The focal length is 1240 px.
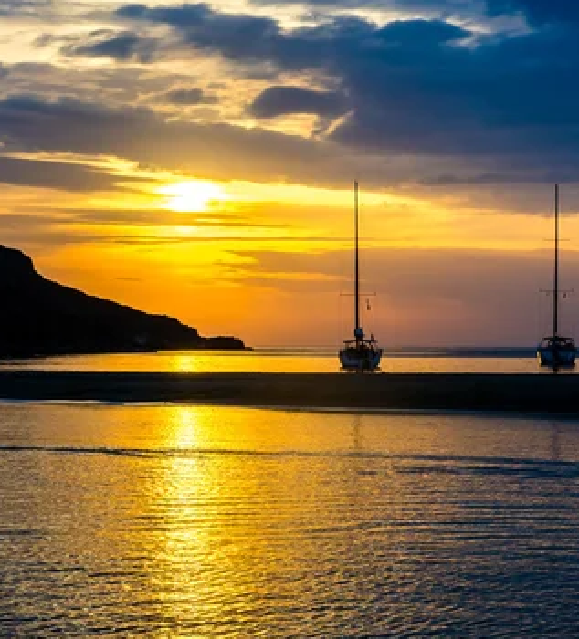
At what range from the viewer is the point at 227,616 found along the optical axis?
1567 centimetres

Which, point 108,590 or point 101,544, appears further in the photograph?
point 101,544

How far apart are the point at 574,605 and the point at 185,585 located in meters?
5.47

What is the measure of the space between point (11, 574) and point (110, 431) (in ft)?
109

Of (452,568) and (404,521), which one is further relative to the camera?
(404,521)

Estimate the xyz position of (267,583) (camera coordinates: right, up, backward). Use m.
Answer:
(-0.31, -3.74, -17.58)

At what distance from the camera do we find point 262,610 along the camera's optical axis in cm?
1585

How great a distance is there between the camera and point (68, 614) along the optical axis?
1570 centimetres

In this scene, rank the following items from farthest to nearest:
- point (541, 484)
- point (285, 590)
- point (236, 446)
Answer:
point (236, 446), point (541, 484), point (285, 590)

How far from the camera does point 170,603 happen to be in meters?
16.4

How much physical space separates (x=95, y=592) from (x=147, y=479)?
15.3 meters

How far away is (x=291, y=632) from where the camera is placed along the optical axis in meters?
14.6

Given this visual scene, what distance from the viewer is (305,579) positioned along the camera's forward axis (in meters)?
17.8

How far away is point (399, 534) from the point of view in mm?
22222

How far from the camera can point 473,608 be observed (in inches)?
620

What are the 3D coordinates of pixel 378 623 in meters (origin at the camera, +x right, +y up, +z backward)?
(1.09, -3.72, -15.06)

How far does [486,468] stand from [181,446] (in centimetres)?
1332

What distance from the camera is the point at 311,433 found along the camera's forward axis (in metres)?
49.3

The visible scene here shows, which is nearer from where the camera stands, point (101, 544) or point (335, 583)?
point (335, 583)

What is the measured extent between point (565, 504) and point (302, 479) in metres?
7.97

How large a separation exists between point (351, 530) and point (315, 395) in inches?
2054

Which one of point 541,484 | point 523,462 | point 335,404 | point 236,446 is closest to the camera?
point 541,484

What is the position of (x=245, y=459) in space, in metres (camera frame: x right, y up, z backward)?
(-1.34, -4.31, -38.29)
